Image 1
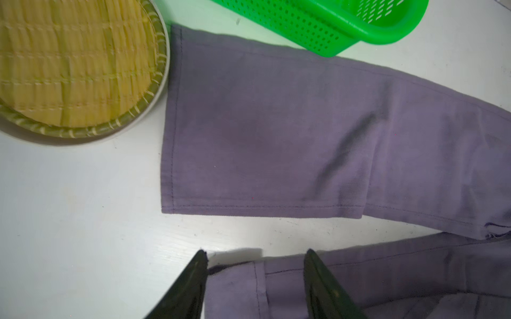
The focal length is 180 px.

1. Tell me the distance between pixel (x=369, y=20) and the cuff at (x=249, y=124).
My estimate is 207 mm.
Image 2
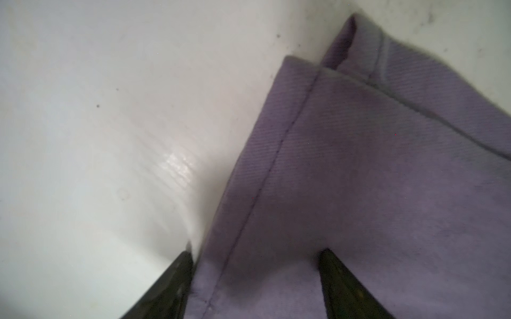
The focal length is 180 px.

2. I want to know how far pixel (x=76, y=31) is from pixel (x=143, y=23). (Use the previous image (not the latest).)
roughly 70 mm
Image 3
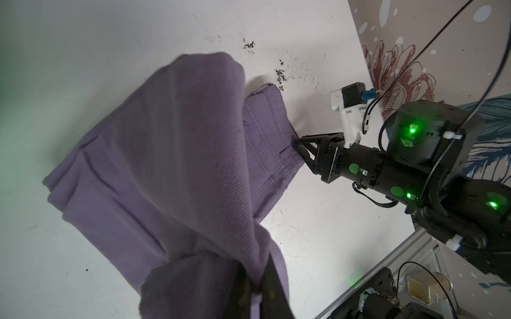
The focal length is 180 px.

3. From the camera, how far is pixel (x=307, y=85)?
Pixel (x=307, y=85) sits about 423 mm away.
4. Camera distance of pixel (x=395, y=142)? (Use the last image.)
The camera is 217 mm from pixel (x=395, y=142).
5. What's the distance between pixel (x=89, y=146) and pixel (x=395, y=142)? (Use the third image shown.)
Just about 410 mm.
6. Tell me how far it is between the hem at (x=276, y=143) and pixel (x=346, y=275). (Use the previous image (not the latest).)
Best guess: 59 mm.
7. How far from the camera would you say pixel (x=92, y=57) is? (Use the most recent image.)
Pixel (x=92, y=57) sits about 285 mm away.
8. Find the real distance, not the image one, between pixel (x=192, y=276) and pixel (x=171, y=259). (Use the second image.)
My estimate is 13 mm.
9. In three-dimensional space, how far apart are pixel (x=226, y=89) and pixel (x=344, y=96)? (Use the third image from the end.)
That's roughly 174 mm.
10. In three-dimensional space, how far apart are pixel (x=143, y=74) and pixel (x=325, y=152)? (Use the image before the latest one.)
About 79 mm, straight-line.
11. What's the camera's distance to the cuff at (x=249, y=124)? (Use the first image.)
238 mm, roughly.
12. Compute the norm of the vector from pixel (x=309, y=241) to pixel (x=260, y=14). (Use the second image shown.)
Best guess: 94 mm.
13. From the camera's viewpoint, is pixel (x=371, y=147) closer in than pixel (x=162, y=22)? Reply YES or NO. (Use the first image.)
NO
